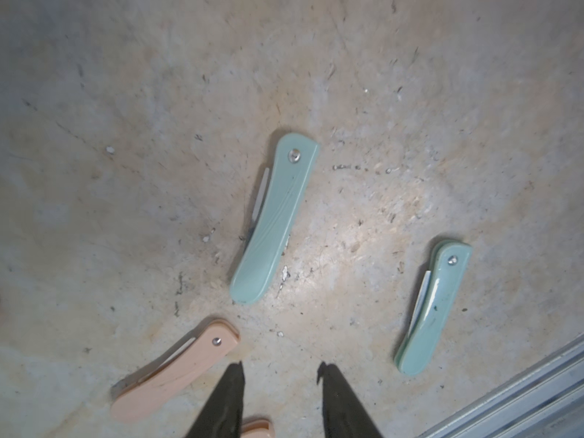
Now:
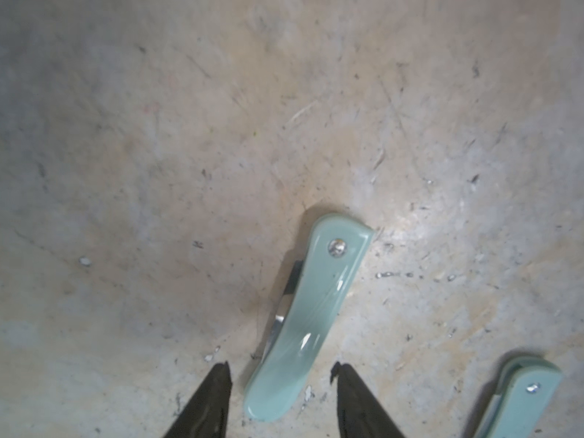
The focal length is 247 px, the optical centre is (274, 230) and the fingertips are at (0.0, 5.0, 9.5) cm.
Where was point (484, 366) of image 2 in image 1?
[418, 249]
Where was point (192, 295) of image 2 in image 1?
[194, 181]
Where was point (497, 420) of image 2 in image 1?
[430, 294]
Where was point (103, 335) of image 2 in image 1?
[122, 216]
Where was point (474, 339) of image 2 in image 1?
[409, 225]
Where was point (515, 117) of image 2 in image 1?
[423, 43]
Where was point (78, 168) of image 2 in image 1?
[109, 70]
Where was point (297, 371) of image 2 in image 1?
[272, 256]
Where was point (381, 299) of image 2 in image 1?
[338, 187]
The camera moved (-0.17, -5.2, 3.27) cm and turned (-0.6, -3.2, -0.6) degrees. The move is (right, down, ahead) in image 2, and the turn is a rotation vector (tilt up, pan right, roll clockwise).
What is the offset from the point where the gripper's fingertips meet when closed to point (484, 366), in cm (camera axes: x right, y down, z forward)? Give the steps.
Match in image 1: (418, 249)
Lens distortion: small
Without the rotation = (418, 249) rotated by (0.6, 3.2, 0.6) degrees = (437, 249)
Disparity in y = 249 - 366 = -117 px
Pixels from centre = 249 - 230 = 19 px
Depth = (focal length * move down - pixels from centre * move ahead) / disparity = (247 * (-5.2) - 19 * 3.27) / (-117) = (-1284.4 - 62.13) / (-117) = -1346.53 / (-117) = 11.5 cm
Right of the camera ~ 9.8 cm
Down from the camera ~ 5.9 cm
From the fingertips = (right, down, depth) - fingertips = (9.8, 5.9, 11.5) - (0.0, 5.0, 9.5) = (9.8, 0.9, 2.0) cm
Between the fingers? no
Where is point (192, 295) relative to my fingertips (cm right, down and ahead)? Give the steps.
Match in image 1: (194, 181)
Lens distortion: small
Without the rotation = (194, 181) rotated by (0.6, 3.2, 0.6) degrees = (209, 178)
Disparity in y = 178 - 295 = -117 px
Pixels from centre = 178 - 230 = -52 px
Depth = (focal length * move down - pixels from centre * move ahead) / disparity = (247 * (-5.2) - (-52) * 3.27) / (-117) = (-1284.4 - (-170.04)) / (-117) = -1114.36 / (-117) = 9.5 cm
Right of the camera ~ -3.2 cm
Down from the camera ~ 2.3 cm
From the fingertips = (right, down, depth) - fingertips = (-3.2, 2.3, 9.5) - (0.0, 5.0, 9.5) = (-3.2, -2.7, 0.0) cm
Between the fingers? no
